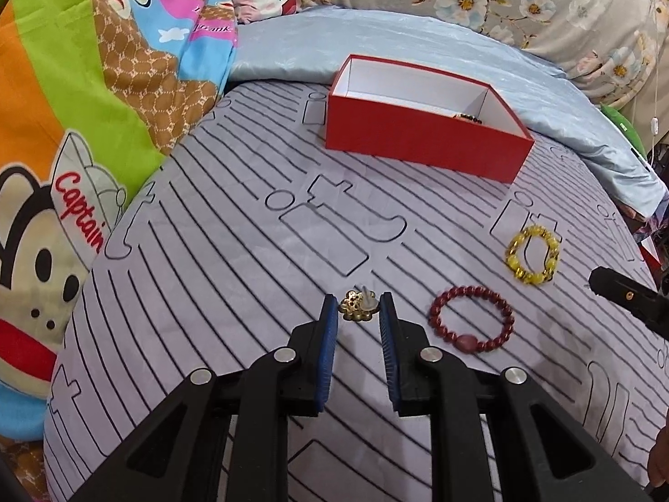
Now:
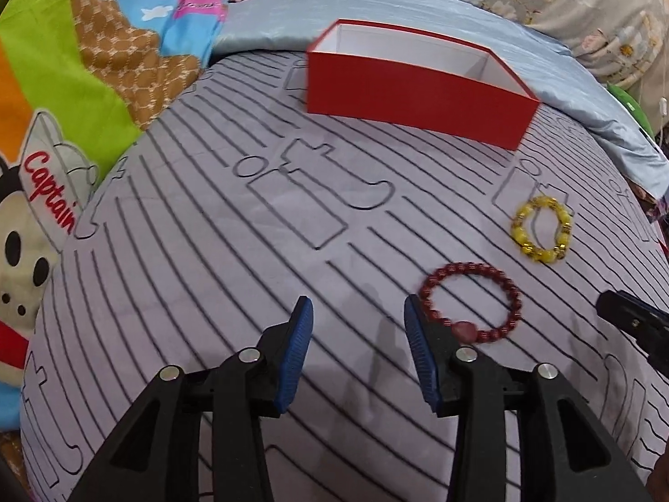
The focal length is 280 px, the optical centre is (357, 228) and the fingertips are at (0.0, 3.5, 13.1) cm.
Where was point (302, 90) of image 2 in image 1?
[319, 125]
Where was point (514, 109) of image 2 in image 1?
[511, 149]
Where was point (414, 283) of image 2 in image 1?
[425, 304]
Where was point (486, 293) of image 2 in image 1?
[484, 311]
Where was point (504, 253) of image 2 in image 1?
[499, 278]
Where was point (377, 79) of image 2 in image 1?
[390, 122]
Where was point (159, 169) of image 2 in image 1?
[190, 197]
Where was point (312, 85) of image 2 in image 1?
[331, 124]
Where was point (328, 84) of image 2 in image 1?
[346, 124]
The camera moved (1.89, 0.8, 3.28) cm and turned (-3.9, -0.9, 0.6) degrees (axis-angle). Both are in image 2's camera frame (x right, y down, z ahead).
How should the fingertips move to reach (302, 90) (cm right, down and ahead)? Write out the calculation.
Match in image 1: (319, 125)
Lens distortion: too large to triangulate
Depth by eye: about 28.6 cm
Right of the camera: about -6.2 cm
Down from the camera: about -15.6 cm
From the fingertips = (right, down, depth) - fingertips = (-6.2, -15.6, 28.6) - (0.0, 3.5, 13.1) = (-6.2, -19.1, 15.5) cm
Would the fingertips close on that exact spot? no
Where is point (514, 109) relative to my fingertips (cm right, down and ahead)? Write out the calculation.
Match in image 1: (511, 149)
Lens distortion: too large to triangulate
Depth by eye: about 22.3 cm
Right of the camera: about 15.3 cm
Down from the camera: about -11.5 cm
From the fingertips = (right, down, depth) - fingertips = (15.3, -11.5, 22.3) - (0.0, 3.5, 13.1) = (15.3, -15.0, 9.2) cm
Would the fingertips close on that exact spot? no
